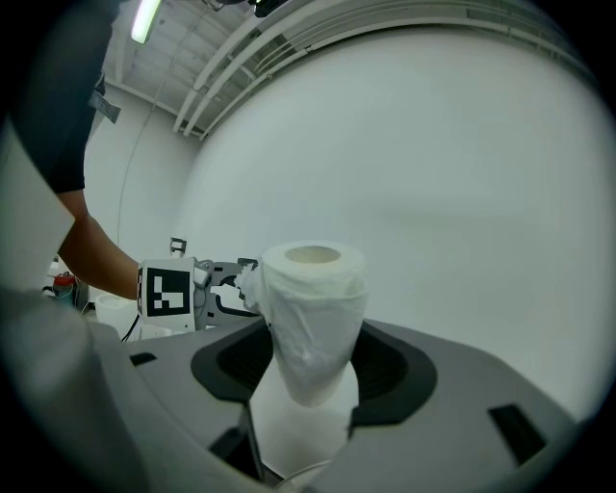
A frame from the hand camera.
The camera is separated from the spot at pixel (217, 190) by 70.3 centimetres.
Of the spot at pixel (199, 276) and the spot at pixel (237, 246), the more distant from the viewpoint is the spot at pixel (237, 246).
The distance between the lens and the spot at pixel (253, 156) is 56.2 centimetres.
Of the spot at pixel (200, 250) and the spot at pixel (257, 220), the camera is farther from the spot at pixel (200, 250).
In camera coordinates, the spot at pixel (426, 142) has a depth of 23.4 centimetres.
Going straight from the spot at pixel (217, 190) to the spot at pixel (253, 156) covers 31.9 centimetres.
